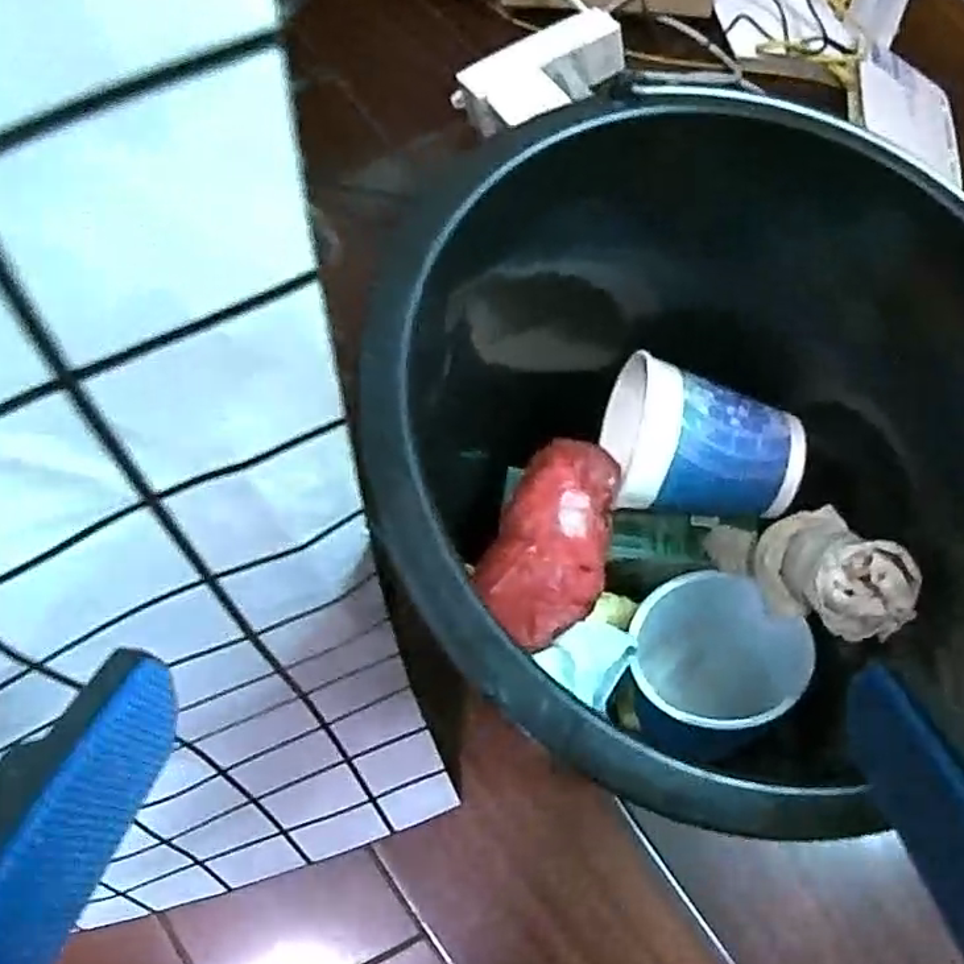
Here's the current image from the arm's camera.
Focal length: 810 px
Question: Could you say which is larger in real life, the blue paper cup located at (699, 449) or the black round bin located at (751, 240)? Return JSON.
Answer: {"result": "black round bin"}

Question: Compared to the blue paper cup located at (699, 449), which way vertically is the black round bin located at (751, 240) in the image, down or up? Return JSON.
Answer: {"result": "up"}

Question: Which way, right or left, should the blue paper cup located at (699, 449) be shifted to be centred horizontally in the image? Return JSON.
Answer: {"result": "left"}

